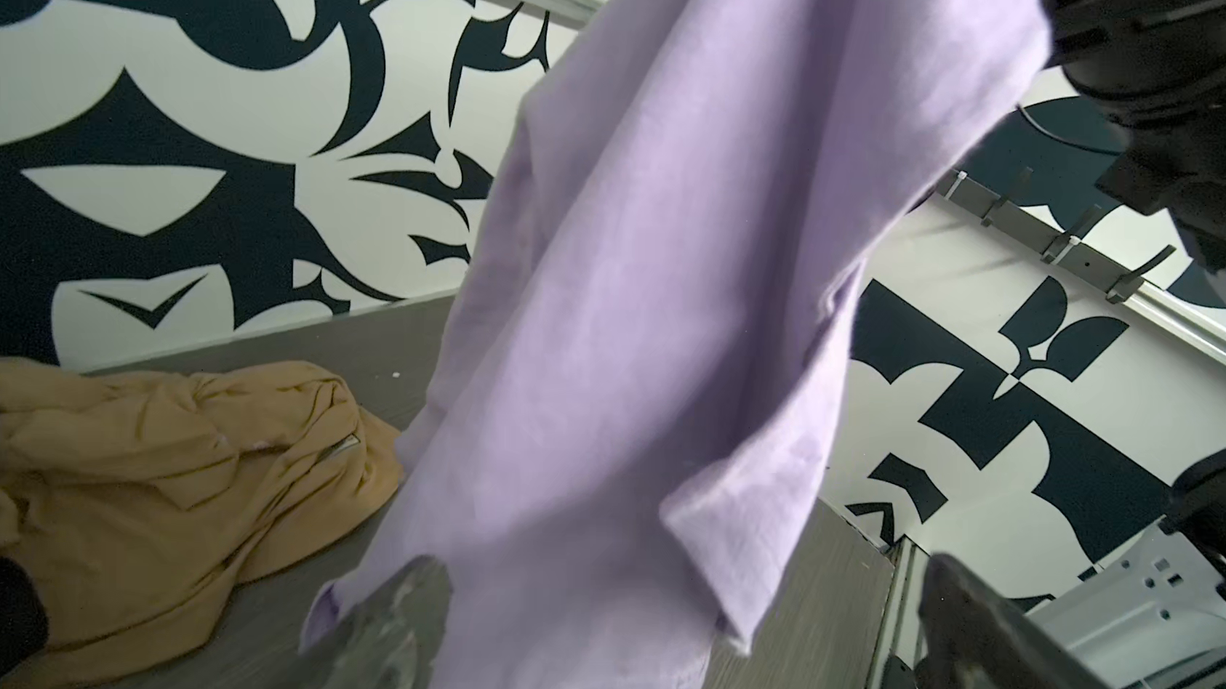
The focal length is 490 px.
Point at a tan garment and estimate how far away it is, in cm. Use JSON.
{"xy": [172, 482], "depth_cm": 39.3}
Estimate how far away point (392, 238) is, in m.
0.65
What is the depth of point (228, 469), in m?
0.42
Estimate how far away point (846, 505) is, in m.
0.81
